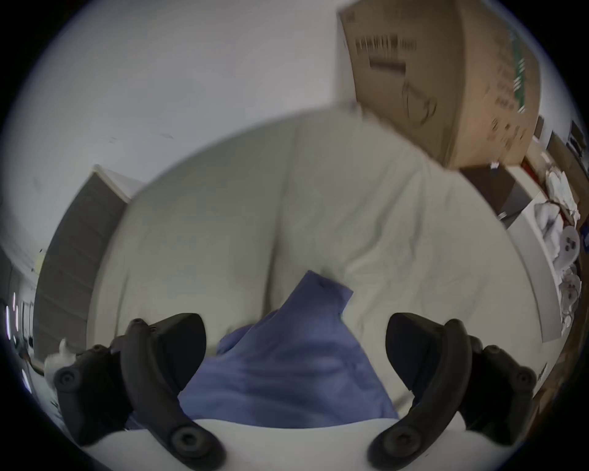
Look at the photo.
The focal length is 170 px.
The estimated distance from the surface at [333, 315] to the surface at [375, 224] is 15.4 cm.
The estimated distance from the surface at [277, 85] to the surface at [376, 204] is 68.4 cm.
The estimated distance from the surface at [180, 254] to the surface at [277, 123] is 59.5 cm.
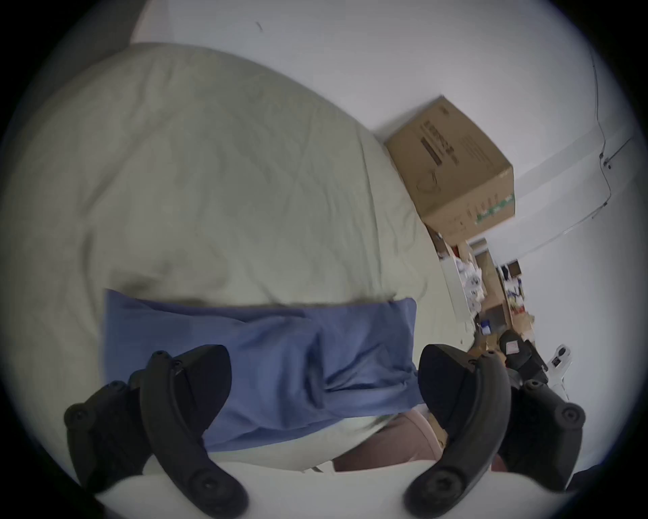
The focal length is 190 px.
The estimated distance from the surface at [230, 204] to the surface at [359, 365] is 27.6 cm.
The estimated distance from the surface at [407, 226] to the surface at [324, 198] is 38.1 cm.
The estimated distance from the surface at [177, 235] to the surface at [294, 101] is 57.0 cm.
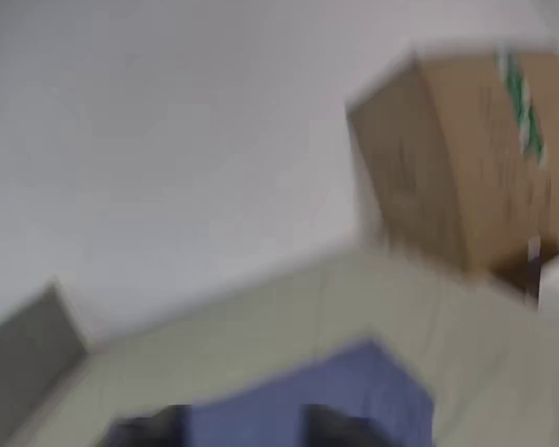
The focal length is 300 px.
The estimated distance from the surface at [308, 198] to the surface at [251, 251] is 31.5 cm.
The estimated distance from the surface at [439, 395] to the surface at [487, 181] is 46.9 cm.
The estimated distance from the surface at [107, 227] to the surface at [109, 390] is 71.1 cm.
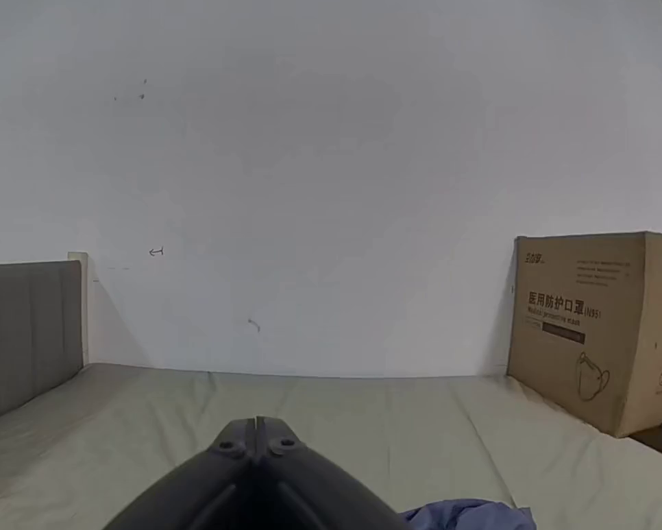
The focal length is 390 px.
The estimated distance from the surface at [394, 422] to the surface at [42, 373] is 94.0 cm.
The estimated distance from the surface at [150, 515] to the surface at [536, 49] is 184.2 cm.
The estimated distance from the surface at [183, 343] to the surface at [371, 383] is 62.6 cm.
